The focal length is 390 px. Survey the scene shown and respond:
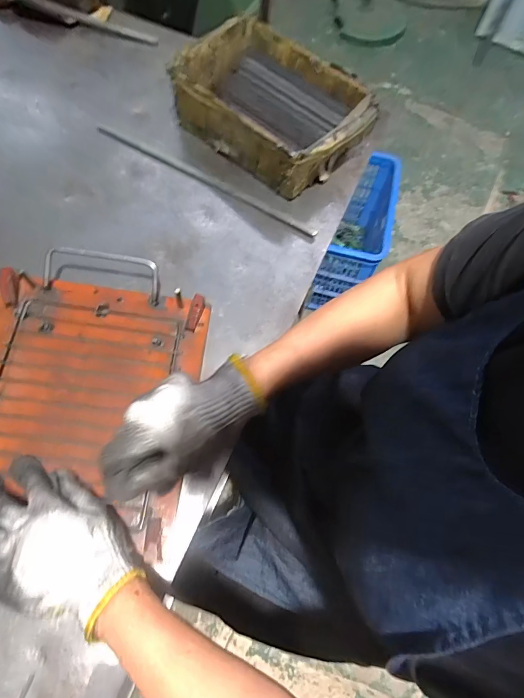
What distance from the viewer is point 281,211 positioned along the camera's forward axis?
0.582 metres

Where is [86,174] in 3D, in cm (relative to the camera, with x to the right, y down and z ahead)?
(-24.6, -23.5, 59.3)

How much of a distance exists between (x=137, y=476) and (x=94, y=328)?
0.769 ft

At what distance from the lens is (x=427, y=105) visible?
74.58 inches

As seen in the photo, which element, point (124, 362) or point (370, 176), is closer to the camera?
point (124, 362)

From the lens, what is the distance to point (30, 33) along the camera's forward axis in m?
0.715

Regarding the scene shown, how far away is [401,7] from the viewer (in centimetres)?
205.4

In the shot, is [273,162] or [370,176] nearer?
[273,162]

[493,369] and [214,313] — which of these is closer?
[493,369]

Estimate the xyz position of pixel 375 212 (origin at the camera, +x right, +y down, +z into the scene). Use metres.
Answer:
(0.390, -0.443, 1.392)

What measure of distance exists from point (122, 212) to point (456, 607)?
0.578m

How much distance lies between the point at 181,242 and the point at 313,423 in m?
0.300

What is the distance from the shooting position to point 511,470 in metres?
0.192

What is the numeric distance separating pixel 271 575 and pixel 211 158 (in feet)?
1.959

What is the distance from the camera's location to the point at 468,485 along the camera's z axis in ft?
0.682

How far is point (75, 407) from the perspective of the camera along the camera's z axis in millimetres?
426

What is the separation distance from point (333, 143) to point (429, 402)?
0.418m

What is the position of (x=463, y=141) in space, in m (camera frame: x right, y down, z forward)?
(0.858, -0.850, 1.777)

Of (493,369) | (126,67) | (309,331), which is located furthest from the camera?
(126,67)

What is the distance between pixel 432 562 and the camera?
0.674ft

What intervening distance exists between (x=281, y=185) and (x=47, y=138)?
349 mm

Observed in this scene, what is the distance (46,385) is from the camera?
17.05 inches

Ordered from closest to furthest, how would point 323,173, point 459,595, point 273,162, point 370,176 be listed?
1. point 459,595
2. point 273,162
3. point 323,173
4. point 370,176
